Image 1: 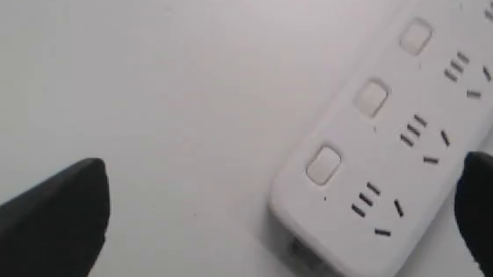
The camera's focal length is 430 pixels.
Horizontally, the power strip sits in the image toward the right.
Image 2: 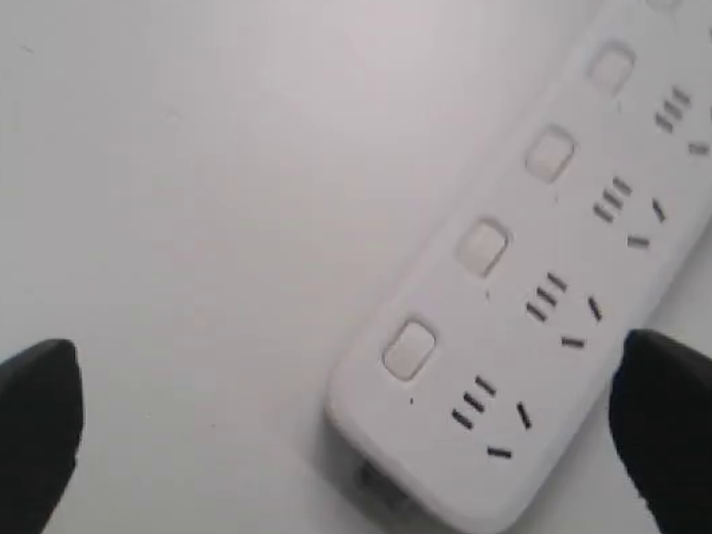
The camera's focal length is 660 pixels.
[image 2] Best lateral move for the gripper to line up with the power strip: right.
